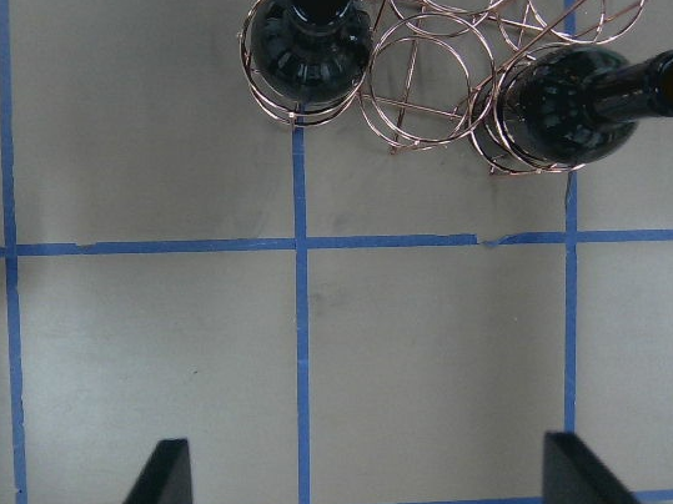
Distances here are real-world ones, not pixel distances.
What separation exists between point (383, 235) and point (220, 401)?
0.202 metres

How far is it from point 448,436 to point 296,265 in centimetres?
20.4

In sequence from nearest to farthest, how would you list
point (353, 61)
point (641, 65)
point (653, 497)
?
point (641, 65)
point (353, 61)
point (653, 497)

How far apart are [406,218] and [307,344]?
13.9cm

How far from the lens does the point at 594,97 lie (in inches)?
12.11

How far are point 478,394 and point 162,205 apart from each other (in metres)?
0.321

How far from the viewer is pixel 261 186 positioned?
49.0 centimetres

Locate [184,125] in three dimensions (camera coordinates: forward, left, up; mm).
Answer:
(481, 129, 107)

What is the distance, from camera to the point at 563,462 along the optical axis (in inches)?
5.31

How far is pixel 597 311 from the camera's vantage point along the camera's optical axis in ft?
1.707

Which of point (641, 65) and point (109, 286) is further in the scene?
point (109, 286)

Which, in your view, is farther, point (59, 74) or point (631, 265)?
point (631, 265)

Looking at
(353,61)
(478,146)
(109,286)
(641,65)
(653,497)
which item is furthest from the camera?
(653,497)

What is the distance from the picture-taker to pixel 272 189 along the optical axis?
0.491 metres

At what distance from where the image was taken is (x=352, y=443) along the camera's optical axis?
514 mm

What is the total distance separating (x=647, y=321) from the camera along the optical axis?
1.720 feet

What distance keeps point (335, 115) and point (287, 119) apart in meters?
0.054

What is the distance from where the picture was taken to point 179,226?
1.601ft

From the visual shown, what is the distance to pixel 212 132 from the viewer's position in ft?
1.586

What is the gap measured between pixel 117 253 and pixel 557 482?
424 mm

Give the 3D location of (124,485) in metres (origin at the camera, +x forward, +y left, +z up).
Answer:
(0.504, 0.184, -0.203)

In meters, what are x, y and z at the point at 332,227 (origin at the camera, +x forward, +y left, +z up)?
(0.497, 0.003, 0.021)

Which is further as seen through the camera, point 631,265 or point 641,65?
point 631,265
